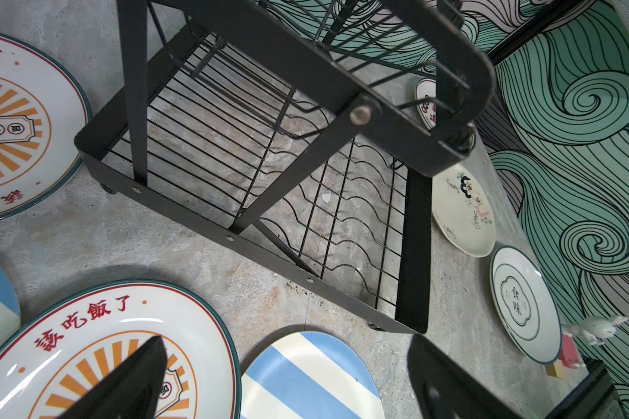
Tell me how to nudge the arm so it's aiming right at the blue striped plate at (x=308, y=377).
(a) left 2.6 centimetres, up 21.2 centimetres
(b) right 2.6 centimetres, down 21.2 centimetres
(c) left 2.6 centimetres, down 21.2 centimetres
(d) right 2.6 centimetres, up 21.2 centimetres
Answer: b
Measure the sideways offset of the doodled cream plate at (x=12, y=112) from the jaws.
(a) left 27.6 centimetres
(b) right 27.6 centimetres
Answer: a
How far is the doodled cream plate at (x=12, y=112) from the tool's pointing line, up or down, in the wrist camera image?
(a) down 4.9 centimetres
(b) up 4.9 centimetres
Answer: b
